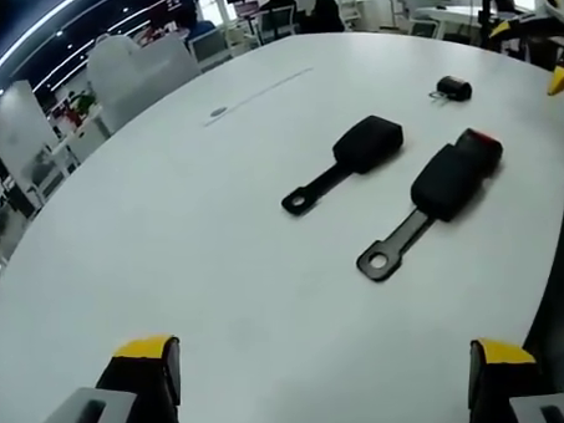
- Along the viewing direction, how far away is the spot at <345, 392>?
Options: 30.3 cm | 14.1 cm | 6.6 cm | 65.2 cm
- 14.1 cm
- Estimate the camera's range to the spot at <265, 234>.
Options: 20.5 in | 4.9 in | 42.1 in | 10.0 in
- 10.0 in
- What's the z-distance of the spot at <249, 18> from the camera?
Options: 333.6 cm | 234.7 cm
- 234.7 cm
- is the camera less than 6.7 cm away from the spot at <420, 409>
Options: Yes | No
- No
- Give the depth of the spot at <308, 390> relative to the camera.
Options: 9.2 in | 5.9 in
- 5.9 in
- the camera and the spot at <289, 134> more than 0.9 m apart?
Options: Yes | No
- No
